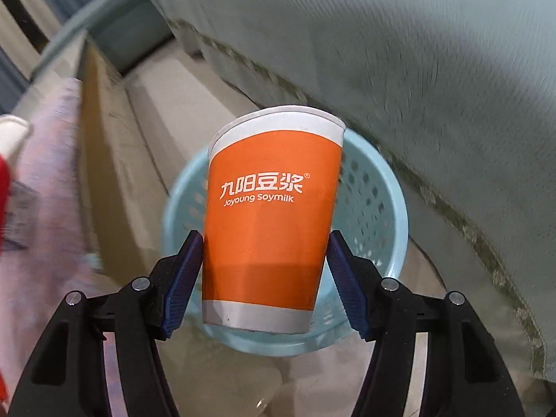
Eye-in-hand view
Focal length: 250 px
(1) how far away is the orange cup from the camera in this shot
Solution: From the viewpoint of this photo, the orange cup is 120 millimetres away.
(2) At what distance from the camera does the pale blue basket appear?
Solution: The depth of the pale blue basket is 288 millimetres.
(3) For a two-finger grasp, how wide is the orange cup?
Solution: The width across the orange cup works out to 64 millimetres.
